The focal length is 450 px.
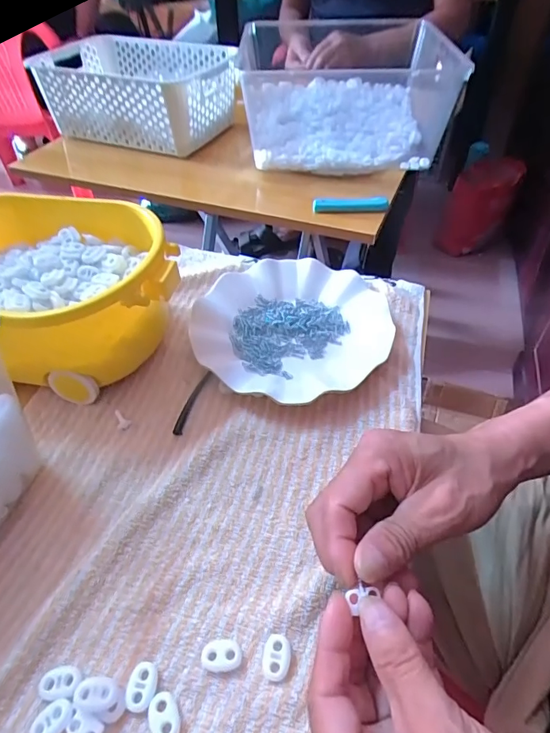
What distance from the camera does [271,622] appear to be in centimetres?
26.9

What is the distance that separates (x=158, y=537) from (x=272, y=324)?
0.704ft

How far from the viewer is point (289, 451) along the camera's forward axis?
0.351m

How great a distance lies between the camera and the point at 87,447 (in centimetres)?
35.5

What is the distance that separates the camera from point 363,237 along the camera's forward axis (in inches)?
22.87

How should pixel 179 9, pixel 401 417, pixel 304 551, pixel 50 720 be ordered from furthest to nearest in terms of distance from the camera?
1. pixel 179 9
2. pixel 401 417
3. pixel 304 551
4. pixel 50 720

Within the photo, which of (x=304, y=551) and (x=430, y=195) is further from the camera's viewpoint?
(x=430, y=195)

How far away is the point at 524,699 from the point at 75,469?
1.157 feet

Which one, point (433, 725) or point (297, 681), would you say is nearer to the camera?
point (433, 725)

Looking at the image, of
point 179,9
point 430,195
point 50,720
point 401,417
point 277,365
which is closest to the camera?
point 50,720

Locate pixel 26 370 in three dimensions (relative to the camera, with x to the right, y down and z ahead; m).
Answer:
(-0.197, 0.003, 0.359)

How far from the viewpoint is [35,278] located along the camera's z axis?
397mm

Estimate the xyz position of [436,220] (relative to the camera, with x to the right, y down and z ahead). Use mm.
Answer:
(476, -429, 1337)

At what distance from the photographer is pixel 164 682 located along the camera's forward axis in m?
0.253

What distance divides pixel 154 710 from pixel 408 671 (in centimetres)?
13.9

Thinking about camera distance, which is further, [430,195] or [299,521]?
[430,195]

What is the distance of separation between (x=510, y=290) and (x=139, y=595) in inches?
49.63

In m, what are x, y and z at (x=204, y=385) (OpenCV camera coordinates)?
(-0.062, 0.016, 0.400)

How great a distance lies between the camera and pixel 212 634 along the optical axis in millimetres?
267

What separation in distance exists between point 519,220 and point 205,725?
1557mm

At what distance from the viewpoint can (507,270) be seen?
1313 millimetres

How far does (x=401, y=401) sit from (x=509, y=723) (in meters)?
0.231

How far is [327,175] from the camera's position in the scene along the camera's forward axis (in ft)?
2.190
